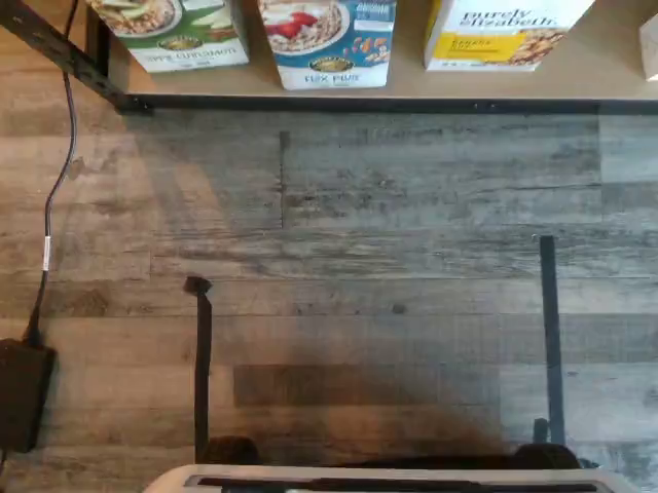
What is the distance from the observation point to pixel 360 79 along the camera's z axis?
2.365 ft

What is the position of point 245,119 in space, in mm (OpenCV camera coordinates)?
(-125, -187, 840)

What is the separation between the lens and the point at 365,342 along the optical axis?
822 millimetres

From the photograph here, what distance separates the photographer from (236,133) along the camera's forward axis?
839 mm

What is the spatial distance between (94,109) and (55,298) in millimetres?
262

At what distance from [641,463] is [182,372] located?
23.98 inches

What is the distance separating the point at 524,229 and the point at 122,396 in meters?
0.58

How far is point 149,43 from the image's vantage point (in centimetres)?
67.4

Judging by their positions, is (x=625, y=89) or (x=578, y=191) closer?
(x=625, y=89)

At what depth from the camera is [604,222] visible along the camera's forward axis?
0.82 metres

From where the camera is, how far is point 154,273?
2.745ft

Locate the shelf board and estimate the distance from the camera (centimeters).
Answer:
(410, 86), 75.9 centimeters

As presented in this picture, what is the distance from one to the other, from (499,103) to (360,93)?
17.5 centimetres

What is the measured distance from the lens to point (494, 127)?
831 mm

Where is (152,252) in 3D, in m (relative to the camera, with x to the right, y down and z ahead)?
(-0.250, -0.008, 0.838)

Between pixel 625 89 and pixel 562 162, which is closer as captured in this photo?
pixel 625 89

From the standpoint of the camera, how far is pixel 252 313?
2.722ft
